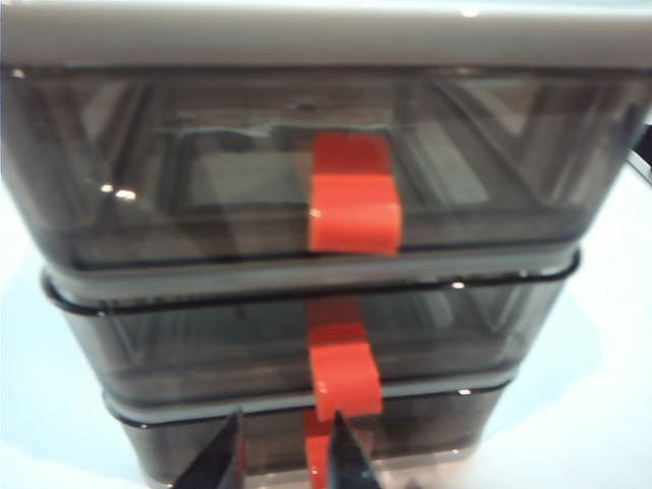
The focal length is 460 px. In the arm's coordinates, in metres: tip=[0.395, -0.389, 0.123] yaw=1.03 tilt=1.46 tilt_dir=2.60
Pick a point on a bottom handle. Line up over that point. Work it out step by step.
Bottom handle: pixel (318, 462)
Going straight down, the gripper lands: below the picture
Offset right in the picture ≈ 0.007 m
Offset up in the picture ≈ 0.027 m
Picture right, in the arm's axes = (cos(yaw), sin(yaw)) = (cos(1.03), sin(1.03)) = (0.515, 0.857)
Picture up, in the arm's axes = (-sin(yaw), cos(yaw)) = (-0.857, 0.515)
Move = offset right × picture right + offset up × picture up = 0.007 × (0.515, 0.857) + 0.027 × (-0.857, 0.515) = (-0.020, 0.020) m
New position = tip + move = (0.395, -0.389) + (-0.020, 0.020) = (0.375, -0.369) m
Distance to move = √((-0.020)² + 0.020²) = 0.028 m
Lined up to begin with (within 0.02 m)? 0.028 ≥ 0.02, so no
